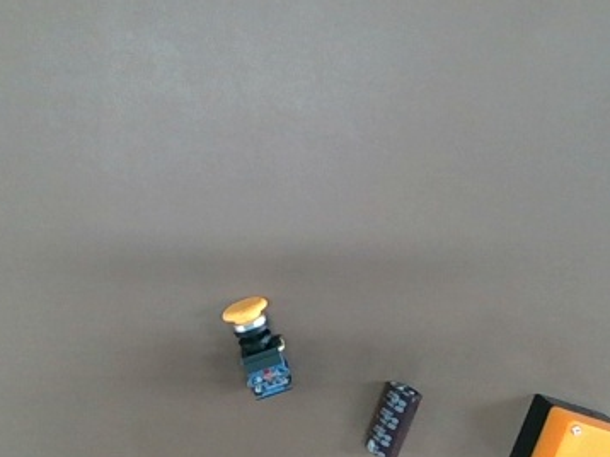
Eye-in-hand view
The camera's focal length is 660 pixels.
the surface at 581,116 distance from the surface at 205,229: 327 mm
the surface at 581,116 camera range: 575 mm
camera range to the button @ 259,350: 540 mm
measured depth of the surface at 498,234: 579 mm
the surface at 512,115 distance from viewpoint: 569 mm
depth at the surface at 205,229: 553 mm
